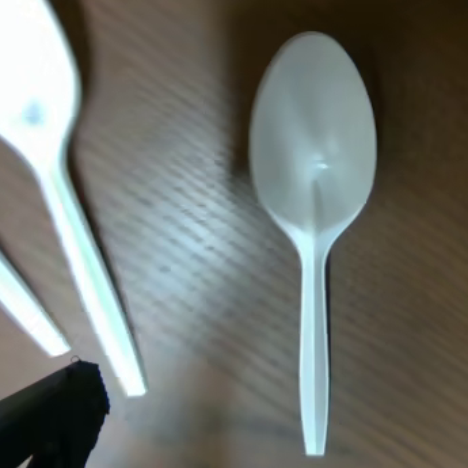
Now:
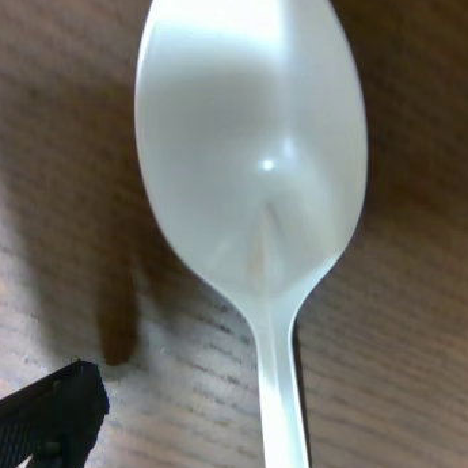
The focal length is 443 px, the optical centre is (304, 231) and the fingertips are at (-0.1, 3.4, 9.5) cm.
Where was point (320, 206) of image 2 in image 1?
[346, 185]
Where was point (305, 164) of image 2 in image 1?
[340, 159]
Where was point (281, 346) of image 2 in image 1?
[317, 277]
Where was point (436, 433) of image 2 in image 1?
[417, 353]
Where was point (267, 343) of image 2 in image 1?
[309, 274]
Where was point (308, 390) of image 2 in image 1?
[332, 311]
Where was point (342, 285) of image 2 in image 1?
[357, 237]
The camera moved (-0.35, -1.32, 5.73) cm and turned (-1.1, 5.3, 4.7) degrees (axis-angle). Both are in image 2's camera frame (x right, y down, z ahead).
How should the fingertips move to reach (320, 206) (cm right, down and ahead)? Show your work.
Match in image 1: (346, 185)
Lens distortion: small
Without the rotation = (346, 185) rotated by (1.1, -5.3, -4.7) degrees = (301, 175)
Shift in y = 175 − 206 = -31 px
Pixels from centre = 175 − 231 = -56 px
Depth = (focal length × move down − pixels from centre × move ahead) ÷ shift = (443 × (-1.32) − (-56) × 5.73) ÷ (-31) = (-584.76 − (-320.88)) ÷ (-31) = -263.88 ÷ (-31) = 8.5 cm
Right of the camera = (x − centre x) × depth ÷ focal length = (320 − 304) × 8.5 ÷ 443 = 0.3 cm
Down from the camera = (y − centre y) × depth ÷ focal length = (206 − 231) × 8.5 ÷ 443 = -0.5 cm
Offset = (right, down, depth) − fingertips = (0.3, -0.5, 8.5) − (-0.1, 3.4, 9.5) = (0.4, -3.9, -1.0) cm
Is that point where the fingertips would close? no
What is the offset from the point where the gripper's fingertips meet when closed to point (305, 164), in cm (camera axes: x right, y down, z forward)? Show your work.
Match in image 1: (340, 159)
Lens distortion: small
Without the rotation = (340, 159) rotated by (1.1, -5.3, -4.7) degrees = (293, 149)
Shift in y = 149 − 164 = -15 px
Pixels from centre = 149 − 231 = -82 px
Depth = (focal length × move down − pixels from centre × move ahead) ÷ shift = (443 × (-1.32) − (-82) × 5.73) ÷ (-15) = (-584.76 − (-469.86)) ÷ (-15) = -114.9 ÷ (-15) = 7.7 cm
Right of the camera = (x − centre x) × depth ÷ focal length = (305 − 304) × 7.7 ÷ 443 = 0.0 cm
Down from the camera = (y − centre y) × depth ÷ focal length = (164 − 231) × 7.7 ÷ 443 = -1.2 cm
Offset = (right, down, depth) − fingertips = (0.0, -1.2, 7.7) − (-0.1, 3.4, 9.5) = (0.1, -4.6, -1.8) cm
Is that point where the fingertips would close? no
